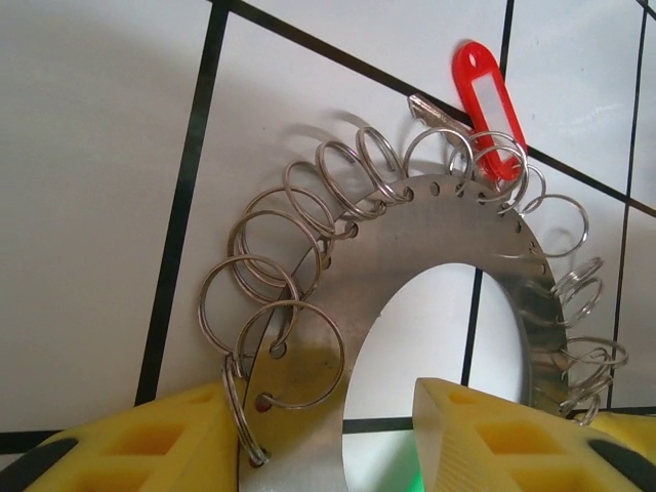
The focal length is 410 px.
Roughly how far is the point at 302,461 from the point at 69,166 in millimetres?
81

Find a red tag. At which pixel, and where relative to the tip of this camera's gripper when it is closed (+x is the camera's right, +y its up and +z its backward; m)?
(490, 91), offset (0.055, 0.088, -0.045)

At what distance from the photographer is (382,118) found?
0.385 ft

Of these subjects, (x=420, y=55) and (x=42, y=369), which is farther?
(x=420, y=55)

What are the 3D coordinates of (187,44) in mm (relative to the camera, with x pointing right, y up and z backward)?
(-31, 45, -90)

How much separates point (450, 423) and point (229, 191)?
6.7 centimetres

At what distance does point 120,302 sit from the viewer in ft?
0.27

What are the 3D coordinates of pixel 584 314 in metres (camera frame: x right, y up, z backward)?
(0.111, -0.028, -0.173)

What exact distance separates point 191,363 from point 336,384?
3.5 centimetres

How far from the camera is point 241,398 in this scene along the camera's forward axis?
0.09 m

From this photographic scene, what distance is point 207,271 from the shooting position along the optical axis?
0.302 feet

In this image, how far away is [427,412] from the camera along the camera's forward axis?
3.22 inches

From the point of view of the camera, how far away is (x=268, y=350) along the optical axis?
3.55 inches

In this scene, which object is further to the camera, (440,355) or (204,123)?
(440,355)

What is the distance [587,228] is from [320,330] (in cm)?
14.1

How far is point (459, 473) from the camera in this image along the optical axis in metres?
0.06

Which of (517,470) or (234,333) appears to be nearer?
(517,470)

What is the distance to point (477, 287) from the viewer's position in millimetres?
138
